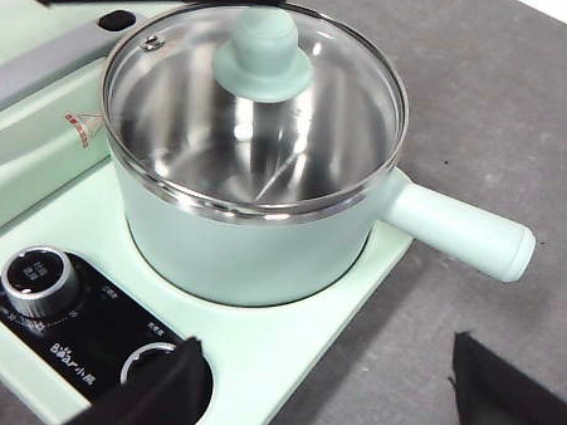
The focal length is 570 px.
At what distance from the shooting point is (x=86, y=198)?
35.7cm

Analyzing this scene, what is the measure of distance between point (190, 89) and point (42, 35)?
135 mm

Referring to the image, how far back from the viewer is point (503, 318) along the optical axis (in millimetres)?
392

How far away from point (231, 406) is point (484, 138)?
341 millimetres

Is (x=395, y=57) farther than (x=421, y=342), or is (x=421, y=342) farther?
(x=395, y=57)

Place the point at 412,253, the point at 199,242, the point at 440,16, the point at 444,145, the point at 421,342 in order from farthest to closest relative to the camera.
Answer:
1. the point at 440,16
2. the point at 444,145
3. the point at 412,253
4. the point at 421,342
5. the point at 199,242

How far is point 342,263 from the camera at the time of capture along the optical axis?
0.321 m

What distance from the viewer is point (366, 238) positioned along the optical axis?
357 millimetres

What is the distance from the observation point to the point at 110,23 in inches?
13.65

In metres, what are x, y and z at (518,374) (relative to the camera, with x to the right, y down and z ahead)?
(0.042, 0.029, 0.099)

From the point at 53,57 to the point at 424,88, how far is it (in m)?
0.338

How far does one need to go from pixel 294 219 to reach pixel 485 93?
1.185ft

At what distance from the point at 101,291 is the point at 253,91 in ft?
0.456

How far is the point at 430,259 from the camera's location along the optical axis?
417 millimetres

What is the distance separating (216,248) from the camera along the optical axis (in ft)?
0.904

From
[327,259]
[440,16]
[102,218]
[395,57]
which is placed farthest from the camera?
[440,16]

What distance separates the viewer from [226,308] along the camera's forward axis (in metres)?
0.320

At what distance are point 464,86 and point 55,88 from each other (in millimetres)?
371

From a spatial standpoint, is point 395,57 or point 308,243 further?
point 395,57

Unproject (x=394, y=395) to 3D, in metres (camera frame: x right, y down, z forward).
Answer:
(0.070, 0.116, 0.353)

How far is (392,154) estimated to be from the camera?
28.0 cm

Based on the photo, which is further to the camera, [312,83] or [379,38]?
[379,38]

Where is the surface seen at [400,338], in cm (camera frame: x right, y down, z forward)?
(7.9, 8.5, 37.7)
